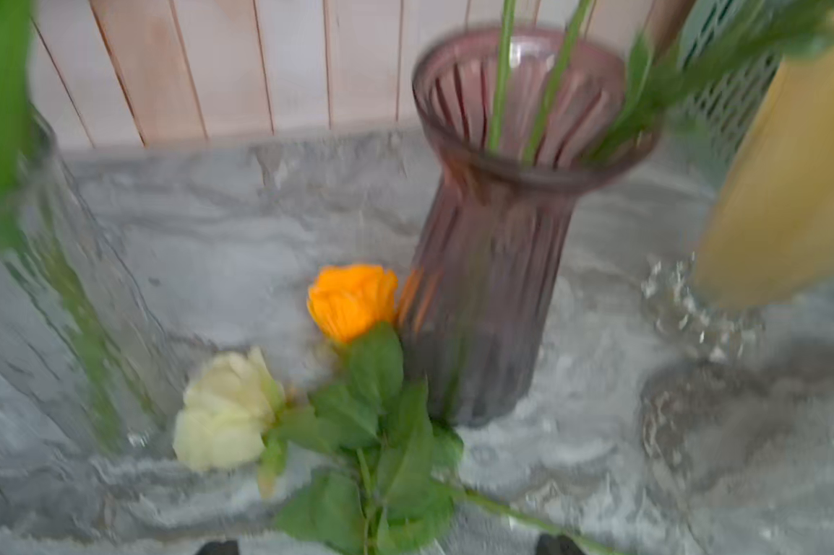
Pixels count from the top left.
Is the cream bloom at (232, 403) positioned to the left or right of the gripper in this frame?
To reach the cream bloom at (232, 403), the hand has to go left.
How far must the jaws travel forward to reach the level of the cream bloom at (232, 403)?
Ignoring sideways offset, the cream bloom at (232, 403) is ahead of the fingertips along the tool axis by 15.5cm.
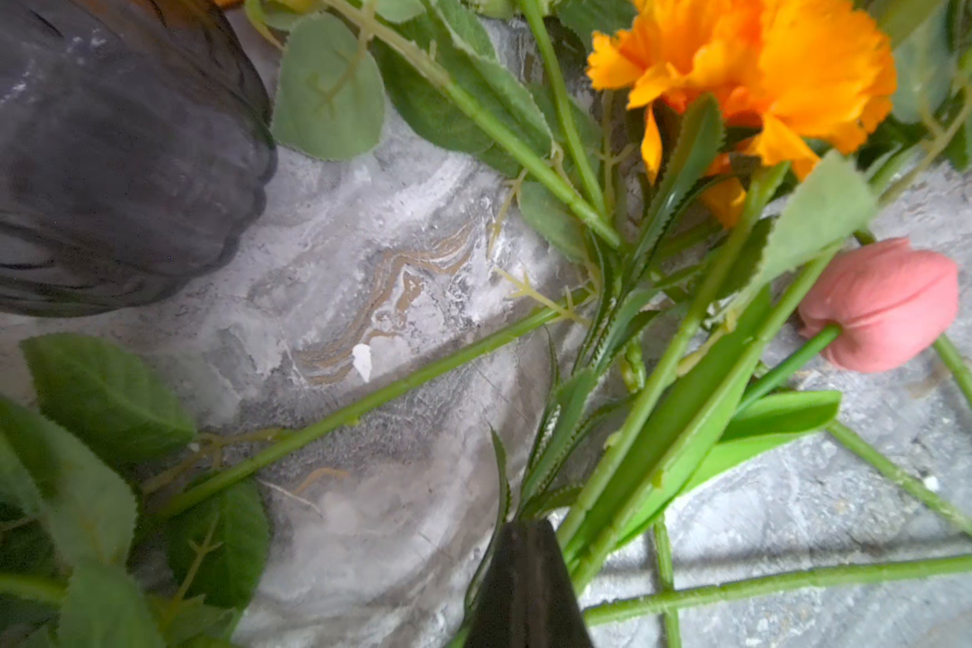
Is the orange bloom at (789, 56) positioned to the left or right of the gripper in this frame?
To reach the orange bloom at (789, 56), the hand has to go right.
How far must the jaws travel forward to reach the level of the orange bloom at (789, 56)?
Ignoring sideways offset, the orange bloom at (789, 56) is ahead of the fingertips along the tool axis by 2.3cm.
